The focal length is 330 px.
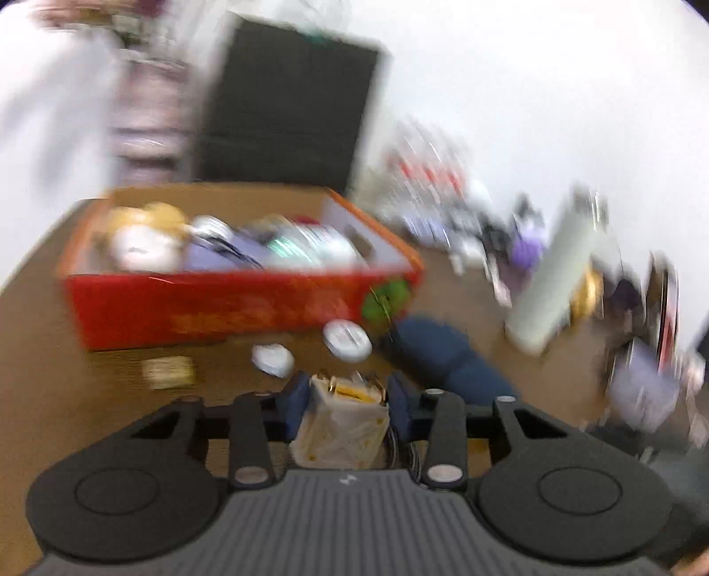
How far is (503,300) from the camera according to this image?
493 millimetres

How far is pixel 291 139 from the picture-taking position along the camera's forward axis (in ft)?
1.509

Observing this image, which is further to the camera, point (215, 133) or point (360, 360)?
point (215, 133)

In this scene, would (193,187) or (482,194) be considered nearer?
(193,187)

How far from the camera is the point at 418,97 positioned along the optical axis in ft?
1.881

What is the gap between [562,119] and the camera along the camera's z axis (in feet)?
2.235

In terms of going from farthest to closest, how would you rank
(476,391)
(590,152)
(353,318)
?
(590,152)
(353,318)
(476,391)

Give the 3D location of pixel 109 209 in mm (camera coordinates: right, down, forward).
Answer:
(-284, -102, 304)

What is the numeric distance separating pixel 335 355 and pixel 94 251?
0.833 feet

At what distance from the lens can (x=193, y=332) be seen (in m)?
0.244

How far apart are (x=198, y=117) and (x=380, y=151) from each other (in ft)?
1.181

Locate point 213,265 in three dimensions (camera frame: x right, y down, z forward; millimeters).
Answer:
(-151, -33, 340)

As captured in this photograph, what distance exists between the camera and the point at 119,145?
35.4 centimetres

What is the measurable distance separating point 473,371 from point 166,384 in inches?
9.60

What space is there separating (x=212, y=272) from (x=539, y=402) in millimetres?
337

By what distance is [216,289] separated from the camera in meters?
0.230

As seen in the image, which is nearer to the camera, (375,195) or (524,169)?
(375,195)

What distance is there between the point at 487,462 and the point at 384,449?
0.087m

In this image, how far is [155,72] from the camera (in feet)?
1.025

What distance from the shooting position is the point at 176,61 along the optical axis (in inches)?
12.77

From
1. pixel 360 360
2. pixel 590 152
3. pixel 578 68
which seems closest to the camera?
pixel 360 360

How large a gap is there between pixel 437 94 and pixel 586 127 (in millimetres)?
562

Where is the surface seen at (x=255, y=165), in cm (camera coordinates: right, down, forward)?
(-14.5, -19.9, 46.4)
